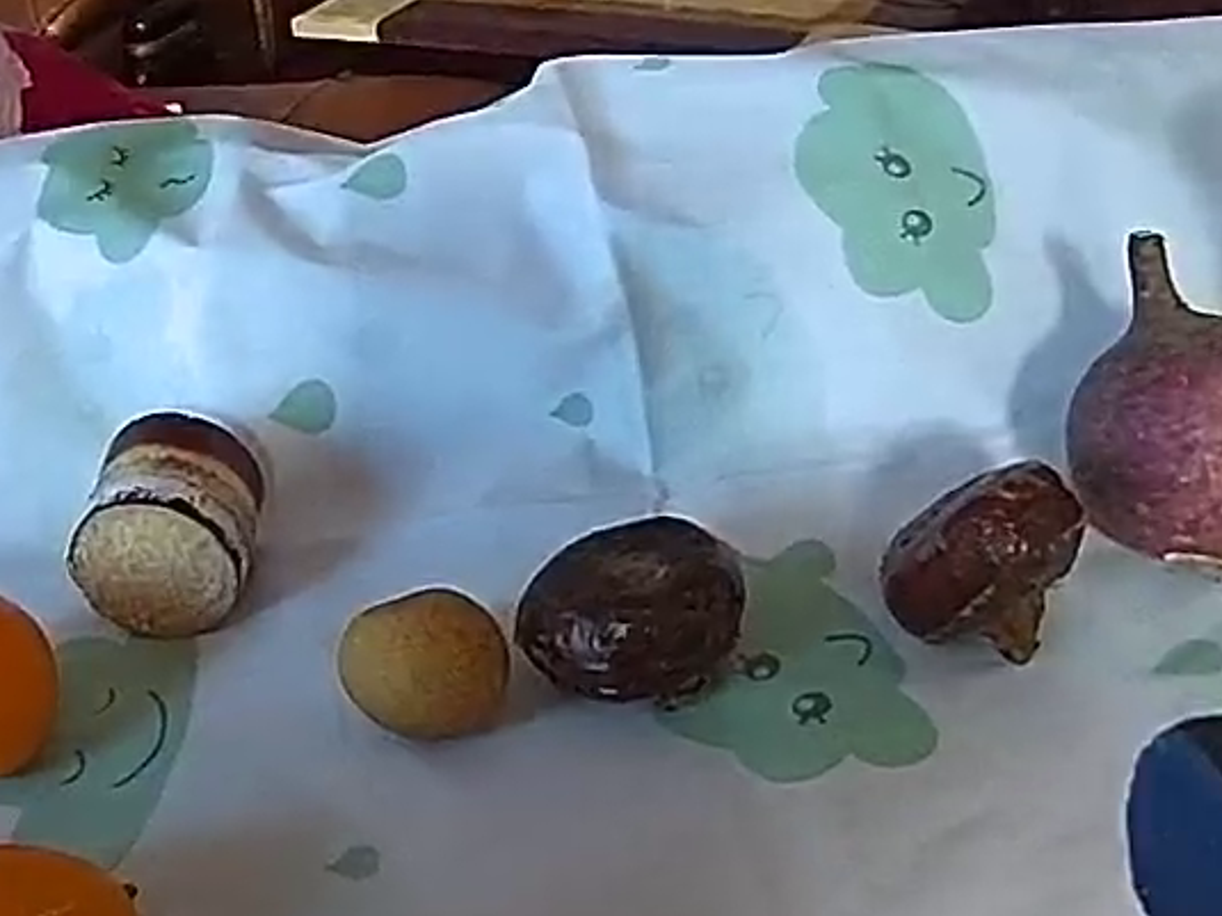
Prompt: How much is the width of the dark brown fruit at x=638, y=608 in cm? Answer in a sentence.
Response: From the image, the width of the dark brown fruit at x=638, y=608 is estimated at 3.8 centimeters.

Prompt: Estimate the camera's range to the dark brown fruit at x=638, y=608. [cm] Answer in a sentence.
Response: The distance from the camera to the dark brown fruit at x=638, y=608 is 22.7 centimeters.

